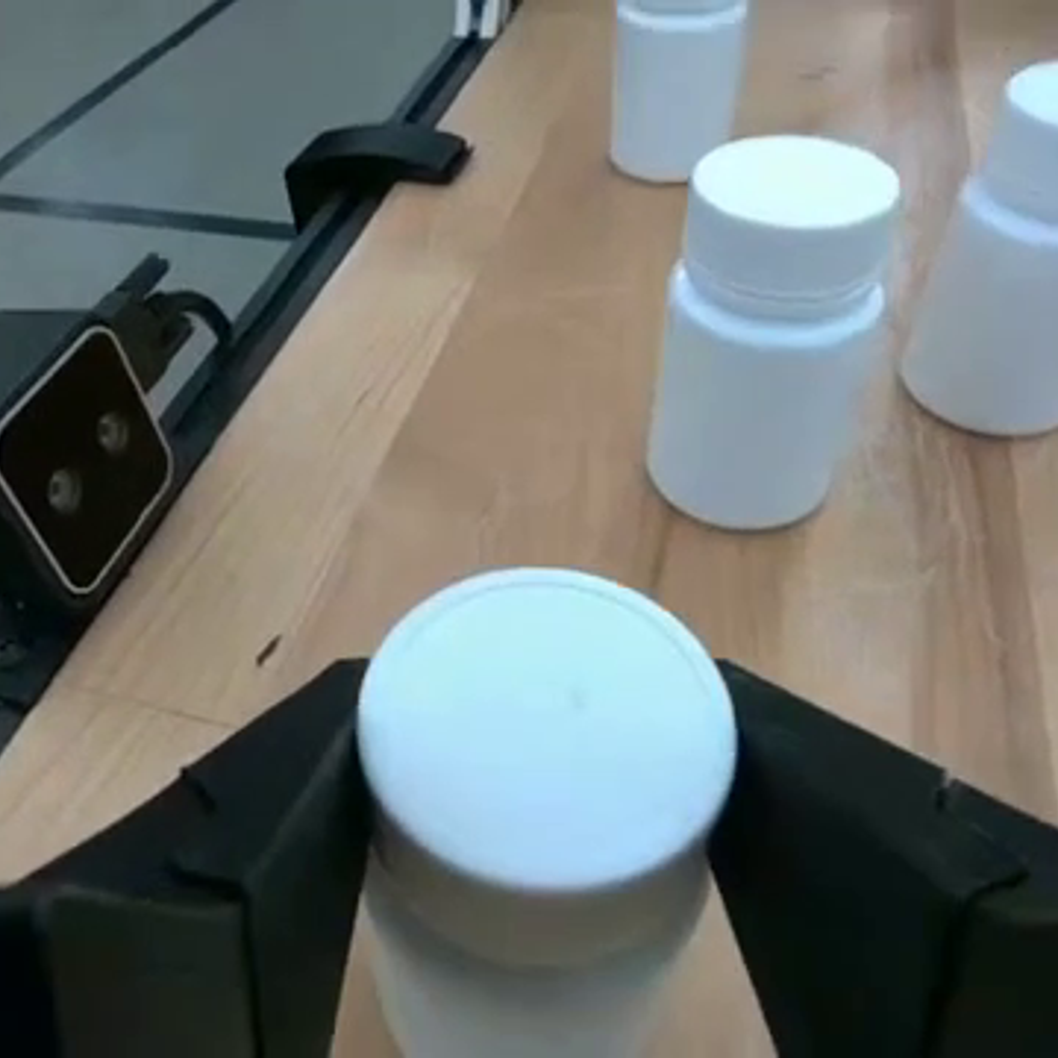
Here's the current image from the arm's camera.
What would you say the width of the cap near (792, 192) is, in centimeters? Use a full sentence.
Width-wise, the cap near (792, 192) comes in at 3.2 cm.
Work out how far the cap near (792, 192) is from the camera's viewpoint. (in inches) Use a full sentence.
In camera coordinates, the cap near (792, 192) has a depth of 6.3 in.
